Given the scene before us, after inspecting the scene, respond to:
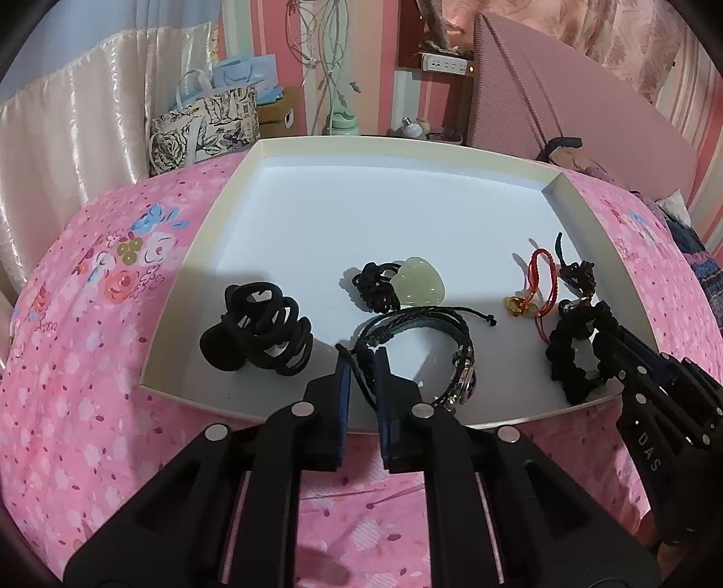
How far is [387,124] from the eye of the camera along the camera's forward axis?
0.833m

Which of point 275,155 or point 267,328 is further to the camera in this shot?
point 275,155

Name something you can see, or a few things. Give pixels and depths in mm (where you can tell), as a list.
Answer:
- white tray (316, 217): 210 mm
- pale green pendant (418, 287): 161 mm
- black braided bracelet (426, 320)
- patterned bag (204, 127): 411 mm

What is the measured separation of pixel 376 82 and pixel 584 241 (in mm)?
802

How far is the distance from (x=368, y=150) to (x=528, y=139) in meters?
0.817

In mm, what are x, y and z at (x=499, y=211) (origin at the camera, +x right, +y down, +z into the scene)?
(126, -70, 226)

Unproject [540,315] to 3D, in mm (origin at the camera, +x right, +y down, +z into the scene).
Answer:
(121, 18, 160)

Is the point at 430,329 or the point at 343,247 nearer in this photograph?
the point at 430,329

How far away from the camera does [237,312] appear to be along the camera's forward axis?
11.8 centimetres

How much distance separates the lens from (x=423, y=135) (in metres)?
0.790

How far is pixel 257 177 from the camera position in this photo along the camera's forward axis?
0.236 metres

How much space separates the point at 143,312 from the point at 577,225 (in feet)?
1.246

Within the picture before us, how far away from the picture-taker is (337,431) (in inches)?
2.76

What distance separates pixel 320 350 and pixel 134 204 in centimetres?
27.7

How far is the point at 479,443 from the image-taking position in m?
0.065

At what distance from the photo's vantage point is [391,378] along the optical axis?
0.318 feet

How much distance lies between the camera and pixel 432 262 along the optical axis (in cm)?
18.7

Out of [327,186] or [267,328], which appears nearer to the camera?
[267,328]
